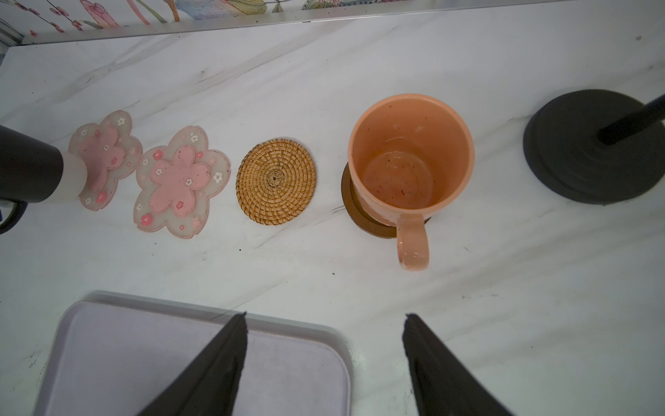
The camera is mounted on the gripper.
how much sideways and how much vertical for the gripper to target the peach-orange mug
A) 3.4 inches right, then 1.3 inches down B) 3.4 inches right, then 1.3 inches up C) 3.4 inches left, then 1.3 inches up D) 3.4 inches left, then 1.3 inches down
B
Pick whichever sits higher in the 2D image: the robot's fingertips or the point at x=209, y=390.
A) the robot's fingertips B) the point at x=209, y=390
A
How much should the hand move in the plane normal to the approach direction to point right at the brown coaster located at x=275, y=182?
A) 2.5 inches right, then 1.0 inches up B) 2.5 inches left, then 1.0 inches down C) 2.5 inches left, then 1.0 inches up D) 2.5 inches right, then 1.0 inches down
B
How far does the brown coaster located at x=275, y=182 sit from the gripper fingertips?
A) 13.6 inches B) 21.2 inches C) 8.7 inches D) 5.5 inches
C
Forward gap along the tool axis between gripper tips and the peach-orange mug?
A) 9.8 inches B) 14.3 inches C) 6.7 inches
C
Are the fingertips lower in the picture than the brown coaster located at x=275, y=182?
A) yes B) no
A
